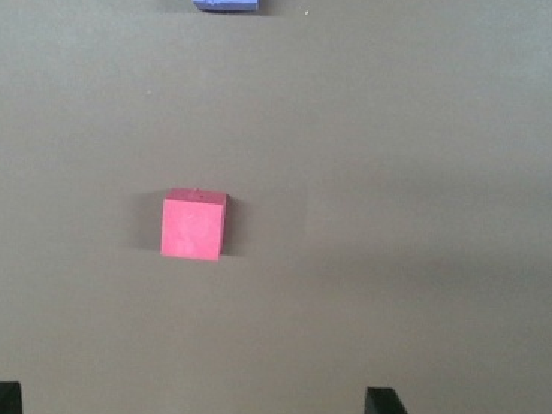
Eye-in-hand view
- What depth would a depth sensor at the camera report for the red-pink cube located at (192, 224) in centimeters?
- Looks like 58.1 centimeters.
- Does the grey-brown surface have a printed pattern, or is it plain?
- Plain, no printed pattern
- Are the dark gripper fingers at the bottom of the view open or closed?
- Open
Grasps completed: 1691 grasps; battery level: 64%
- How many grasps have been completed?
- 1691 grasps
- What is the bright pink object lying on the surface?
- A cube-shaped block
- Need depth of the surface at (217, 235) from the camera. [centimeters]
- Close to 58.4 centimeters.
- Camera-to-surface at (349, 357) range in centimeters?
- Estimated at 67.7 centimeters.
